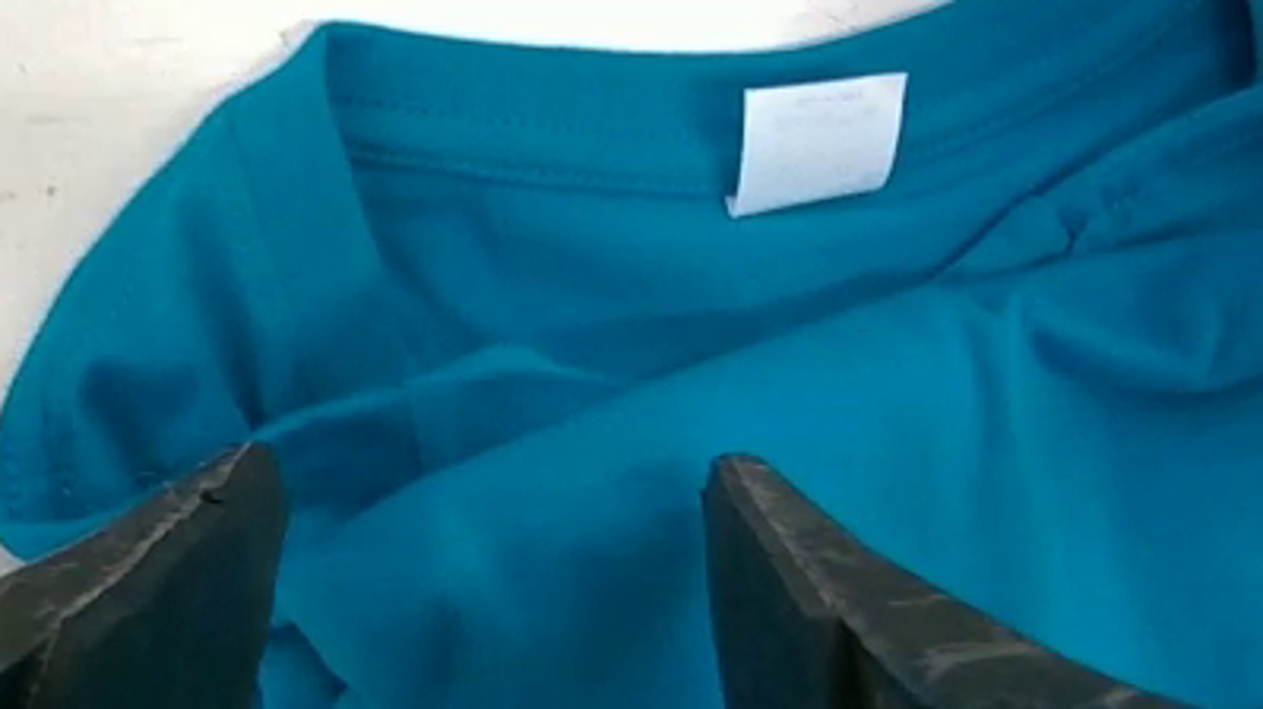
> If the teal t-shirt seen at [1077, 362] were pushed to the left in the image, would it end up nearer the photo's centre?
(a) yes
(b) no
a
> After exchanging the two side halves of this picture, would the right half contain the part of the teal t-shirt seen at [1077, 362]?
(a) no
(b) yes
a
